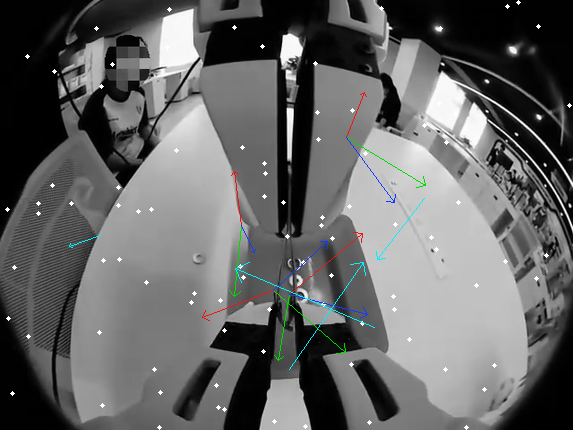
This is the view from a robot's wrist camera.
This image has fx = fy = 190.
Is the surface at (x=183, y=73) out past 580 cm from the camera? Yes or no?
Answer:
no
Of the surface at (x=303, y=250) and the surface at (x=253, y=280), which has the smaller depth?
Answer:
the surface at (x=253, y=280)
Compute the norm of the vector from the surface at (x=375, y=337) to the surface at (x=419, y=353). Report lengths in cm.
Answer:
approx. 11.6 cm
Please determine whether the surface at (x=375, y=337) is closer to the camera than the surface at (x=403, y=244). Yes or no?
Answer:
yes
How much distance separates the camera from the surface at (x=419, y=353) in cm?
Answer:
approx. 15.7 cm
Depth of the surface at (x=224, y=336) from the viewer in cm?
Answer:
approx. 6.6 cm
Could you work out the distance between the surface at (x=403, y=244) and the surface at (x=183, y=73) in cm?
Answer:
approx. 437.8 cm
